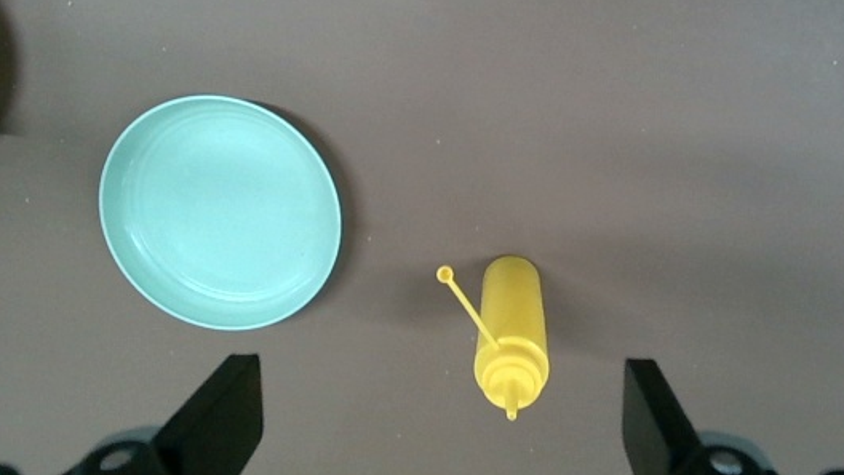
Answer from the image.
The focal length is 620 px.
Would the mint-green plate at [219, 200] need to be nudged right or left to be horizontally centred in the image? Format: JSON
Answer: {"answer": "right"}
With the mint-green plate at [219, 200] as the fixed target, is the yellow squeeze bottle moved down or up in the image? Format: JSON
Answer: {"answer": "up"}
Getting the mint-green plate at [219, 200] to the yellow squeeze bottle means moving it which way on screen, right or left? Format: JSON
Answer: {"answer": "right"}
